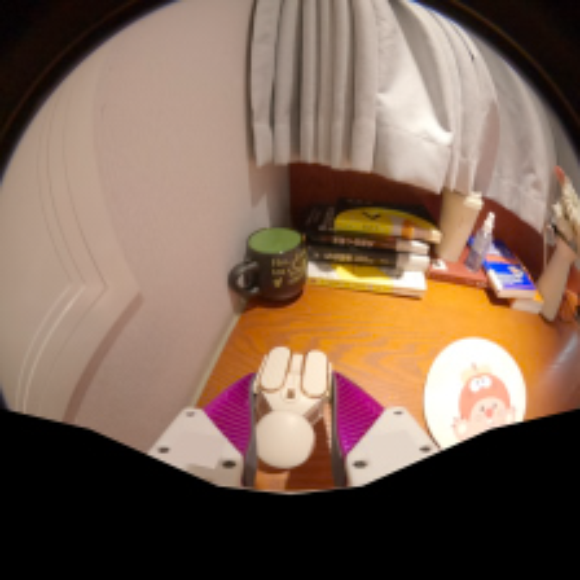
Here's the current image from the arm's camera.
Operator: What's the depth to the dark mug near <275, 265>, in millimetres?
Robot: The dark mug near <275, 265> sits about 296mm away.
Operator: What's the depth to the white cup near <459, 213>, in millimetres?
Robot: The white cup near <459, 213> sits about 314mm away.
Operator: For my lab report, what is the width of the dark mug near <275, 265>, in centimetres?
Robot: That'd be about 9.2cm.
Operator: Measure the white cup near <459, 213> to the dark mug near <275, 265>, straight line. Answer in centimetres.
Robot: About 35.1cm apart.
